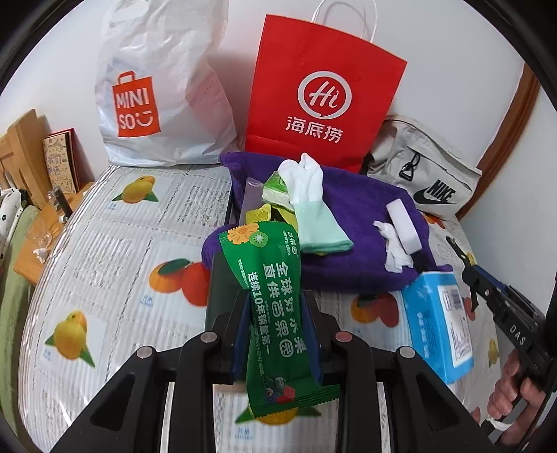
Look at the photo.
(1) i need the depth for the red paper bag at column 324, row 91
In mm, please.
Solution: 263 millimetres
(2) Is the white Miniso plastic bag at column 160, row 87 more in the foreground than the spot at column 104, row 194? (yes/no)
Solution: yes
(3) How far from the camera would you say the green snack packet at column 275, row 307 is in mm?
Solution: 120 millimetres
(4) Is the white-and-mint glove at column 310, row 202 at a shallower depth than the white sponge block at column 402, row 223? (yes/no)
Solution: yes
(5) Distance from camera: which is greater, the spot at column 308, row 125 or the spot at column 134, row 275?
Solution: the spot at column 308, row 125
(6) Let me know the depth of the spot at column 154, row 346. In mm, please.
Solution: 175 millimetres
